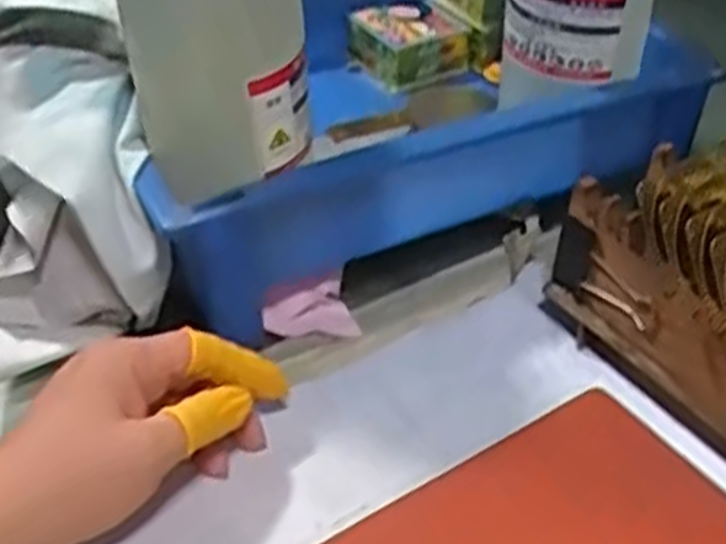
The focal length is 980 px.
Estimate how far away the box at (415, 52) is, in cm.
57.6
